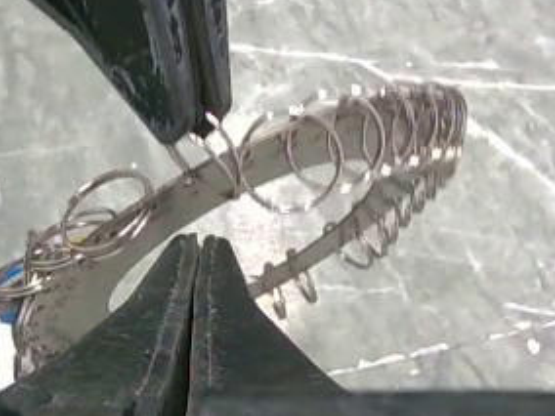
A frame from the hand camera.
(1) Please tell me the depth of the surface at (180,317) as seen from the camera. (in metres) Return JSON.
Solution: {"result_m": 0.103}
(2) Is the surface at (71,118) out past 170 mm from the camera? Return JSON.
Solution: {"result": true}
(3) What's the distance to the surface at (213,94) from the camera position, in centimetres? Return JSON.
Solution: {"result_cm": 14.4}
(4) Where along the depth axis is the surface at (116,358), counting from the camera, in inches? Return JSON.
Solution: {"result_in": 3.5}
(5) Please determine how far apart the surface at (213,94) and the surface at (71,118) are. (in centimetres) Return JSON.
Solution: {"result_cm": 28.0}
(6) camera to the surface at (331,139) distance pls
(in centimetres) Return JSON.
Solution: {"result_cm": 17.0}
